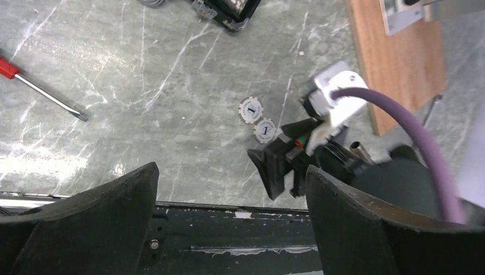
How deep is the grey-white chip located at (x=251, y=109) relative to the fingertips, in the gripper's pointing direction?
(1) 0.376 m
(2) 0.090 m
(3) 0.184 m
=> 3
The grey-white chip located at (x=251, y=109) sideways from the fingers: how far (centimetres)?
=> Right by 1.9 cm.
